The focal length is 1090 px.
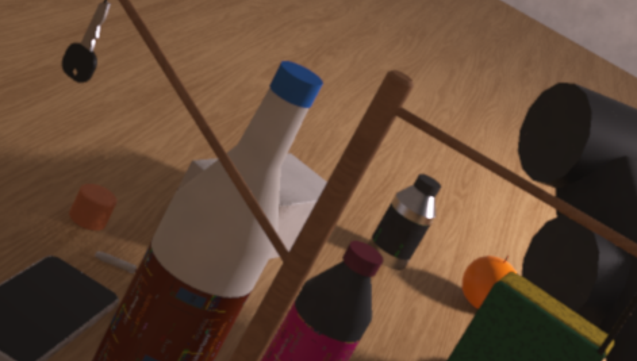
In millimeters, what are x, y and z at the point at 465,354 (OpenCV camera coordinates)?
(74, 87, 546)

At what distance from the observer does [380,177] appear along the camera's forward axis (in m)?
1.52

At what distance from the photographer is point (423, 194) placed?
124.8 cm

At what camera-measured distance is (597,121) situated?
3.393 ft

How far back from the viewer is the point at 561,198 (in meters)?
1.07

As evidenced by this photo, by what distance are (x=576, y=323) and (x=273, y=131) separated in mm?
247

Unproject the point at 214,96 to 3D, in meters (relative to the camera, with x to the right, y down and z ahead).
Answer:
(-0.141, -0.114, 1.490)

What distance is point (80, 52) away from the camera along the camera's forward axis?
61.9 cm

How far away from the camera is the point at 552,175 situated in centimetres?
105.8

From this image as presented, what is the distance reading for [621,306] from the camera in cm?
98.7

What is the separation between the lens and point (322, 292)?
0.85 meters

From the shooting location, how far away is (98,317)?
2.950 ft

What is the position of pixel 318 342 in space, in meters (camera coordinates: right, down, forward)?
(0.000, 0.127, 0.856)

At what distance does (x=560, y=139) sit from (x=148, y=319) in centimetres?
49.9
